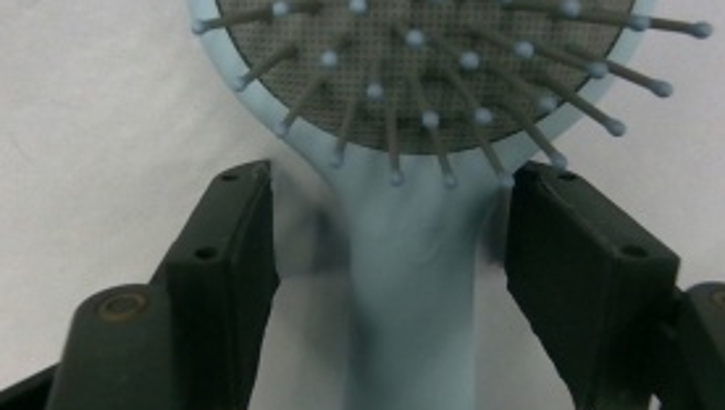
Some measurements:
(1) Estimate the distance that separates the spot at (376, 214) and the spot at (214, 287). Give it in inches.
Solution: ~1.0 inches
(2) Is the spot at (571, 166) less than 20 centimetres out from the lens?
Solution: Yep
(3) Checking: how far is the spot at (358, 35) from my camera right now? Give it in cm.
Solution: ~7.1 centimetres
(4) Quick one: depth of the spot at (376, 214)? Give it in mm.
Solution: ~81 millimetres
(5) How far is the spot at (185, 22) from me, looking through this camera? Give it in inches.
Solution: ~4.1 inches
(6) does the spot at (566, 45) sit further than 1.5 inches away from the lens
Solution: Yep
